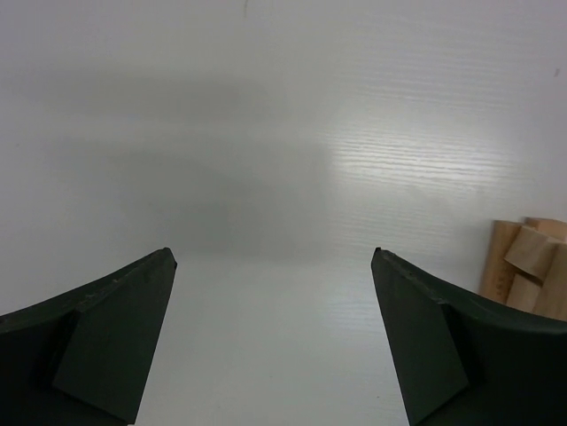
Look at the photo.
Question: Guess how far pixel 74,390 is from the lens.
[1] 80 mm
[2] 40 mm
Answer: [1] 80 mm

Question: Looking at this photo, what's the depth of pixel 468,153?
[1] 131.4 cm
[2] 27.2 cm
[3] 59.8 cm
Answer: [2] 27.2 cm

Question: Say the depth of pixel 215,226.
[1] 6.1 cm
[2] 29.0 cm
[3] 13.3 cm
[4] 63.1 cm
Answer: [2] 29.0 cm

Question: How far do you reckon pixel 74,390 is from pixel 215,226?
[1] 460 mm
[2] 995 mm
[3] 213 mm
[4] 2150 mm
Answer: [3] 213 mm

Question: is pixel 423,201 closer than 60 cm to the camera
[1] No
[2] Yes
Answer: [2] Yes

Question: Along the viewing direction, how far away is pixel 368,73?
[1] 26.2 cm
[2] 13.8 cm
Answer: [1] 26.2 cm

